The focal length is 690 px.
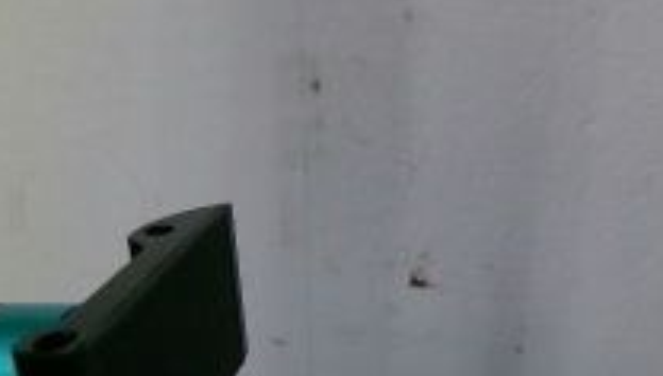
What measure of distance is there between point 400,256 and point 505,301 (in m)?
0.04

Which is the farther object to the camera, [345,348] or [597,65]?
[345,348]

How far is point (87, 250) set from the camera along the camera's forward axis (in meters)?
0.28

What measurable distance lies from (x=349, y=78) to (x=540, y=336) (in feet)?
0.36

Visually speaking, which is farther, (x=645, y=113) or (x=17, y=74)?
(x=17, y=74)

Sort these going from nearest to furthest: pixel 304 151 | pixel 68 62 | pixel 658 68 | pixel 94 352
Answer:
pixel 94 352 < pixel 658 68 < pixel 304 151 < pixel 68 62

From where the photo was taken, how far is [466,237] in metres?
0.23

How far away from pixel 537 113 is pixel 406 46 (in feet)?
0.16

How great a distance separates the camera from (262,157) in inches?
9.85

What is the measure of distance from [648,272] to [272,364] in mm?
139

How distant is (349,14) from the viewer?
23.6cm

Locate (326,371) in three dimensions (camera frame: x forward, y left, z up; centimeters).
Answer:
(25.4, 0.1, -6.7)

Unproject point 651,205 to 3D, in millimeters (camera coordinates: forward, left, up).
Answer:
(214, -105, -5)

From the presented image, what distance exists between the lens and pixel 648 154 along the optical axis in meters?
0.21

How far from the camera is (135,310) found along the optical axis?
0.258 ft

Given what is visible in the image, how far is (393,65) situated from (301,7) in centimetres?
3.6

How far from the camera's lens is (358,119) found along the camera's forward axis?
23.9 centimetres

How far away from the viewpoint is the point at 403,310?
0.796ft

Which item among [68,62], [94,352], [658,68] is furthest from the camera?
[68,62]

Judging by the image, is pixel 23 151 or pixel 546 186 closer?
pixel 546 186

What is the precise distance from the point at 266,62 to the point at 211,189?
4.9 centimetres

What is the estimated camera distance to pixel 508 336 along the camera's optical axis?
23.3 centimetres

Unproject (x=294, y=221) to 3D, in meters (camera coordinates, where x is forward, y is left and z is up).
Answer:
(0.250, 0.012, -0.012)
